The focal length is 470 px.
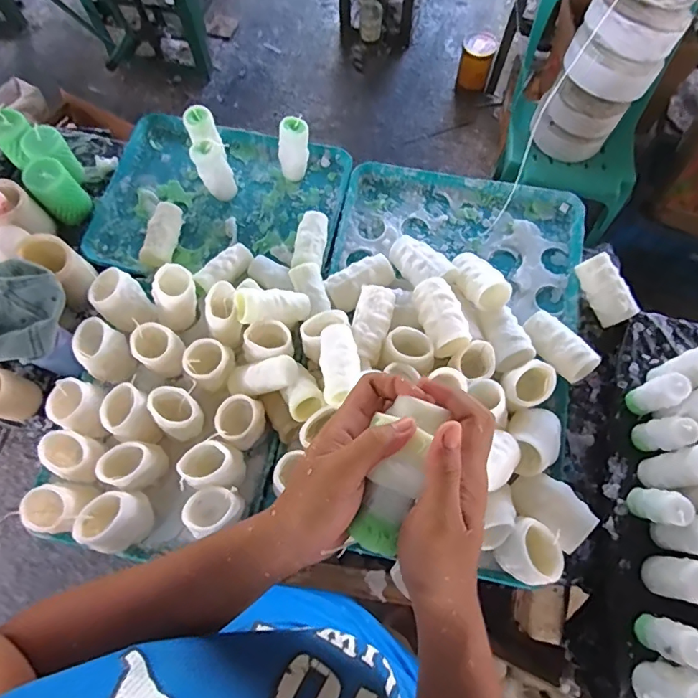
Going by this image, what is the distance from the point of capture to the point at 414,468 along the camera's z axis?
31.5cm

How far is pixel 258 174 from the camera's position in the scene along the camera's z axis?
2.997 feet

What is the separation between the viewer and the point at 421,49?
1.923 m

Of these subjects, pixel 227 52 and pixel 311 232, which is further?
pixel 227 52

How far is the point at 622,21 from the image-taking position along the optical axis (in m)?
1.064

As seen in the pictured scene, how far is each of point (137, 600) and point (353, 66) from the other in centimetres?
207.8

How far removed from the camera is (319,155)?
928 millimetres

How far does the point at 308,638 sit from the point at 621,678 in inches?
19.74

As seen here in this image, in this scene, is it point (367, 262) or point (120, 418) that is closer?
point (120, 418)

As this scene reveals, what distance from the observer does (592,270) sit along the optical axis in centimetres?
77.6

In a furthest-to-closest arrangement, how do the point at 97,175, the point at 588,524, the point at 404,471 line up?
the point at 97,175 → the point at 588,524 → the point at 404,471

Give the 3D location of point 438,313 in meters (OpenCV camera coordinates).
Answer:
(0.136, -0.053, 0.718)

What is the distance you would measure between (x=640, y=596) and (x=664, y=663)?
0.078m

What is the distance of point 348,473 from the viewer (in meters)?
0.301

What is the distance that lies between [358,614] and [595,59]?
1302mm

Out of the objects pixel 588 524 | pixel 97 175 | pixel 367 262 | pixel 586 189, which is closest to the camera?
pixel 588 524

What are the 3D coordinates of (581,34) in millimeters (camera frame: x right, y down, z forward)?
(561, -759, 1148)

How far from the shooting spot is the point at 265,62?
192.0 cm

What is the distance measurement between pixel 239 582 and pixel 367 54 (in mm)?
2105

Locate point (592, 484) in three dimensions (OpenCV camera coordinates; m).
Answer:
(0.376, 0.210, 0.723)

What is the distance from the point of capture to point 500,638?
39.22 inches

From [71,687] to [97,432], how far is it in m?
0.528

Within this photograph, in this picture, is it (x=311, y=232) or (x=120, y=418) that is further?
(x=311, y=232)
